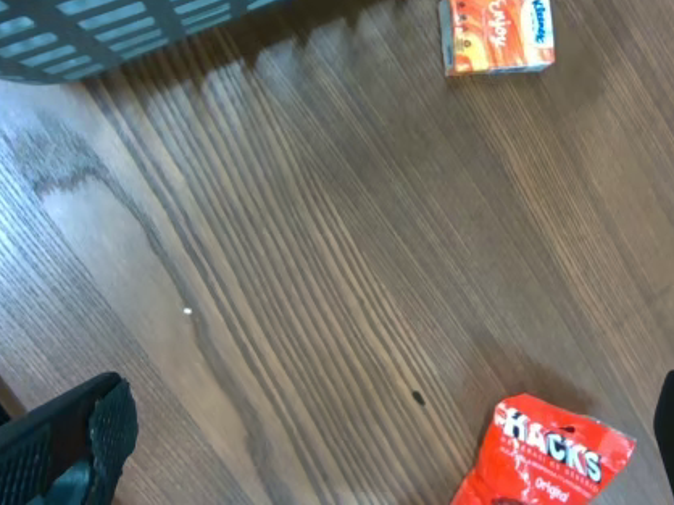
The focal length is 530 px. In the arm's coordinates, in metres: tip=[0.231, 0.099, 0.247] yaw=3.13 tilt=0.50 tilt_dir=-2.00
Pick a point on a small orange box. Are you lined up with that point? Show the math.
Small orange box: at (497, 21)
Where the gripper would land: (307, 265)
Error right in the image ≈ 0.121 m
Error up in the image ≈ 0.163 m
Image right, in the arm's axes = (cos(yaw), sin(yaw)) = (cos(3.13), sin(3.13)) = (-1.000, 0.012)
Image up, in the arm's axes = (-sin(yaw), cos(yaw)) = (-0.012, -1.000)
Move = error right × image right + error up × image up = 0.121 × (-1.000, 0.012) + 0.163 × (-0.012, -1.000) = (-0.123, -0.162) m
Target = tip + move = (0.231, 0.099) + (-0.123, -0.162) = (0.108, -0.063) m
Distance to move = √((-0.123)² + (-0.162)²) = 0.203 m
Lined up (within 0.02 m)? 0.203 ≥ 0.02, so no
